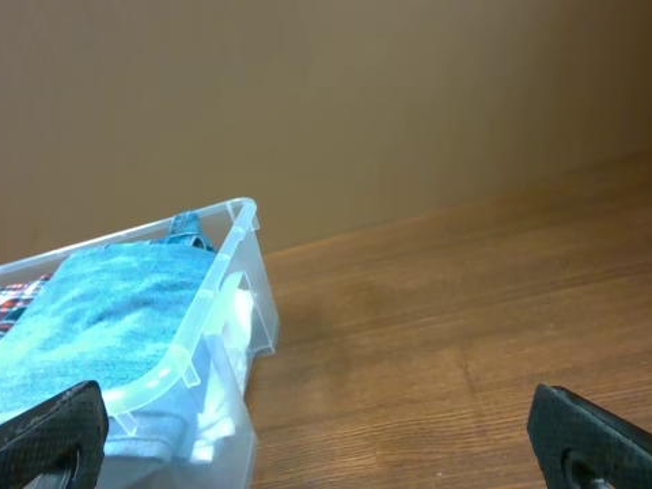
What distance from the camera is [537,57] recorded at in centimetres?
52.8

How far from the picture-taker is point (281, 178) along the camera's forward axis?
0.599 metres

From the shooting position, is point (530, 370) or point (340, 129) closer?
point (530, 370)

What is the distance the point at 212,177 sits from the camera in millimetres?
596

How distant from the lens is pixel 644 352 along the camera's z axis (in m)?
0.308

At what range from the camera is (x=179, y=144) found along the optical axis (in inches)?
22.57

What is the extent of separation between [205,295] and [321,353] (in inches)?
6.38

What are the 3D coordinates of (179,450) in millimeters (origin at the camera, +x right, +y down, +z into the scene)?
(-83, 117, 250)

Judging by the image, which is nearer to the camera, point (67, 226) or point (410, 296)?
point (410, 296)

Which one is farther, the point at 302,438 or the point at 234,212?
the point at 234,212

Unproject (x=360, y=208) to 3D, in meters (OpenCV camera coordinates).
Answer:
(0.049, -0.051, 0.624)

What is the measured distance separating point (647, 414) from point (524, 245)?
0.763 ft

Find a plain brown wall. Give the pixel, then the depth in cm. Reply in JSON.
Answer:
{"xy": [304, 94], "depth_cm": 54.6}

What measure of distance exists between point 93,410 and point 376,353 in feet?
1.053

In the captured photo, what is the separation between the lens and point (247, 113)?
556 mm

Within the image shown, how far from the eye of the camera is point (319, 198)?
0.615 metres

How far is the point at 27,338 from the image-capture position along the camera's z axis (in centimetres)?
34.1

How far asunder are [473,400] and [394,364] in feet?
0.244
